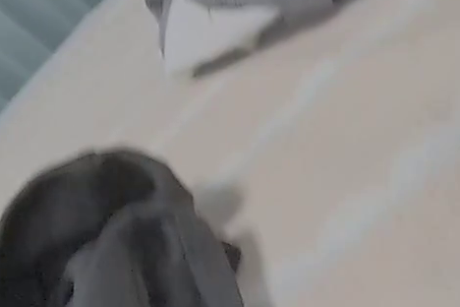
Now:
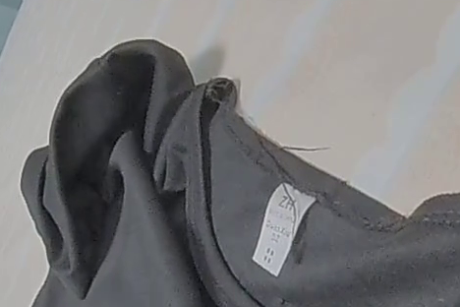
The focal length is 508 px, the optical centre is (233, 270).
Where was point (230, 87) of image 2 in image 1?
[238, 254]
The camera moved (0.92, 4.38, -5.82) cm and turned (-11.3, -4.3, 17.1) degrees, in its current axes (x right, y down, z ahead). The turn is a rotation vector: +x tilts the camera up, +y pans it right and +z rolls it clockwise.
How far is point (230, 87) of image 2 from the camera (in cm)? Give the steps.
Same point in image 1: (238, 254)
Lens distortion: too large to triangulate
Estimated depth ~ 23.0 cm
